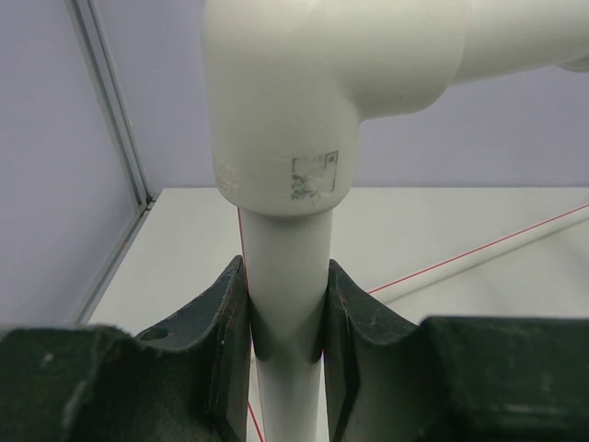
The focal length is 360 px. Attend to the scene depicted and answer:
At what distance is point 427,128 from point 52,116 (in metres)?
0.61

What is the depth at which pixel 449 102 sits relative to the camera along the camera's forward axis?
637mm

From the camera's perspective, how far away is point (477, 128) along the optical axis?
2.178 feet

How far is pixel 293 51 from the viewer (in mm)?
62

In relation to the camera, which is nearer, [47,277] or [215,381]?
[215,381]

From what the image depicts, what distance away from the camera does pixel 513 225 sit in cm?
62.6

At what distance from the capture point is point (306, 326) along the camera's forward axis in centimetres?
11.4

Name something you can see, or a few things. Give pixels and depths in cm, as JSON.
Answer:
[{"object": "upright white pipe", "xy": [285, 244], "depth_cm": 9.2}, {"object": "elbow", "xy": [285, 92], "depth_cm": 6.5}]

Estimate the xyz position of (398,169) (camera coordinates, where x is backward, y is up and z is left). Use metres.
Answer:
(-0.722, 0.106, -0.207)

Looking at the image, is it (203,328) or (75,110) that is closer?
(203,328)

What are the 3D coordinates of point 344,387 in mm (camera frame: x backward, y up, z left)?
(-76, -35, -10)

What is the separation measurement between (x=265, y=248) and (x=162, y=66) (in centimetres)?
62.3

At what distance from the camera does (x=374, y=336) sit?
70mm

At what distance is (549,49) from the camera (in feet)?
0.29

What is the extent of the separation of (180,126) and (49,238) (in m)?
0.30

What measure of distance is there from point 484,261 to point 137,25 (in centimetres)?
66.3

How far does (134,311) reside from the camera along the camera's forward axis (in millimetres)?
499

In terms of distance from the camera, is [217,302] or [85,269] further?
[85,269]
